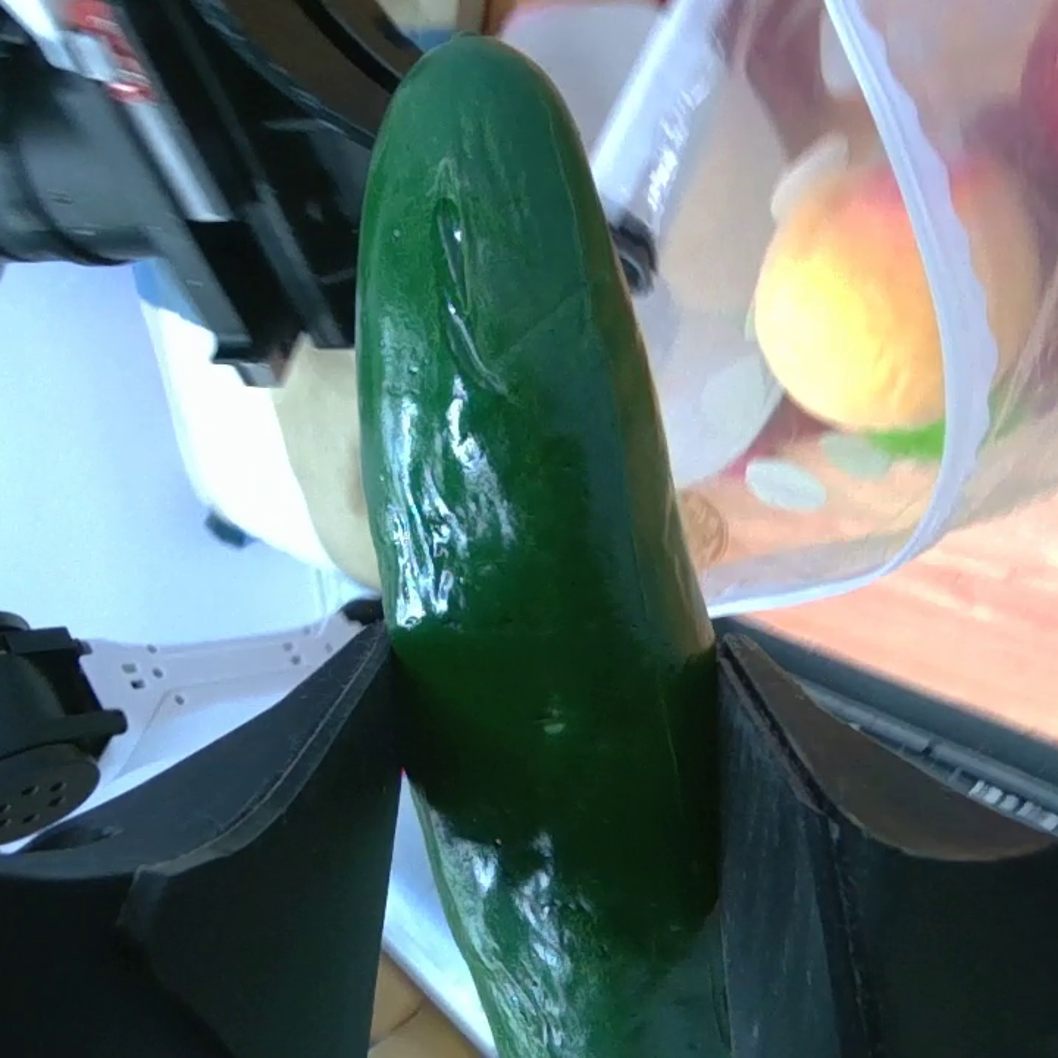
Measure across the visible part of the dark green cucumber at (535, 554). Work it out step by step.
Actual span: about 4.0 cm
Endpoints: (381, 578), (682, 533)
Span in the image = sqrt((682 - 381)^2 + (578 - 533)^2) = 304 px
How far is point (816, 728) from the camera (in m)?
0.097
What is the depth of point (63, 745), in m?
0.424
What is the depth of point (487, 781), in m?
0.120
